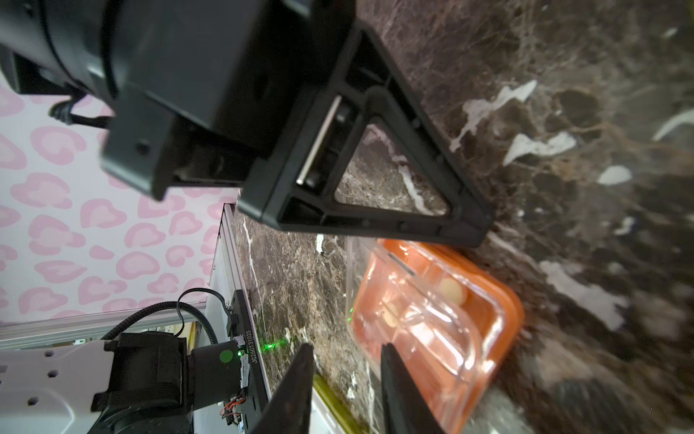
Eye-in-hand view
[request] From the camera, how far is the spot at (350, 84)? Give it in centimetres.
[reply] 7.5cm
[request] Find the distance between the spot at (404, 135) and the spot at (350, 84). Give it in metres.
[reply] 0.024m
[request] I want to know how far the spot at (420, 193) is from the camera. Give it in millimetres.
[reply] 129mm
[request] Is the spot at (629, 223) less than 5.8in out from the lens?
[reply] yes
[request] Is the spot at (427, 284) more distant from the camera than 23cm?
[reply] no
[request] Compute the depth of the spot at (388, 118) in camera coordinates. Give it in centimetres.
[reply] 8.1cm
